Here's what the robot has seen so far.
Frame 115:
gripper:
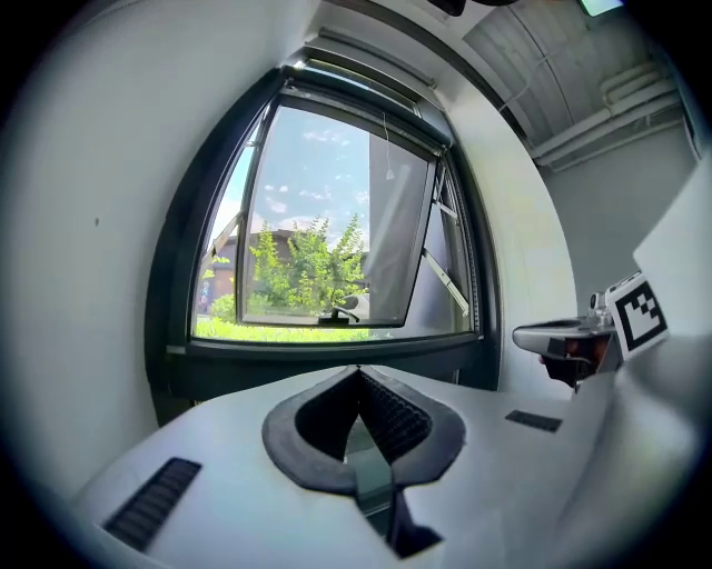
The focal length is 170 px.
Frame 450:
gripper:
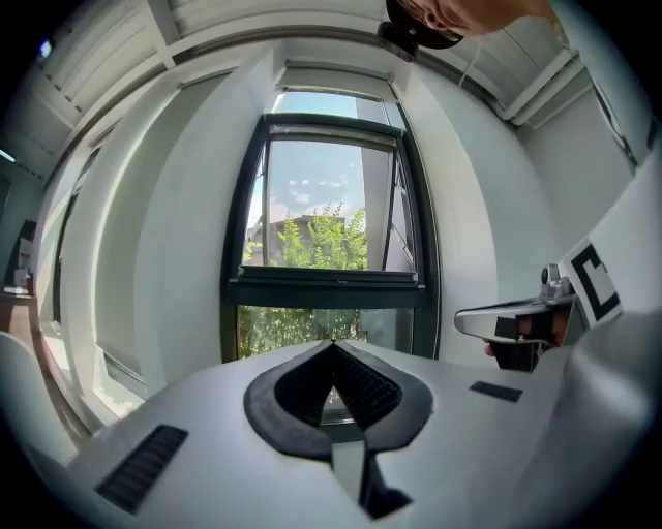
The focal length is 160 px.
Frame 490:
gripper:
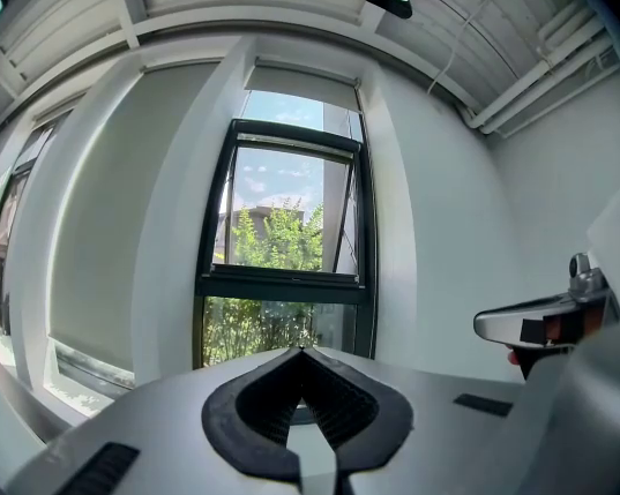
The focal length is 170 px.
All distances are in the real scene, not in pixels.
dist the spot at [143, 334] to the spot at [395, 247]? 88.8 centimetres
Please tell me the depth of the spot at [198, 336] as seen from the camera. 59.6 centimetres
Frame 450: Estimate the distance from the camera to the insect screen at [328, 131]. 65.9 centimetres
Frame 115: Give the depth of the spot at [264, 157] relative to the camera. 40.9 centimetres
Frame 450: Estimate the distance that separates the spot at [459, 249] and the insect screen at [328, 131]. 79.9 centimetres
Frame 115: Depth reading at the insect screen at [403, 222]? 65.3 centimetres
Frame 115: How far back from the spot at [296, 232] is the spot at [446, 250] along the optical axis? 8.4 centimetres
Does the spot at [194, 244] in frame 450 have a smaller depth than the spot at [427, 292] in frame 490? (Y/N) Y
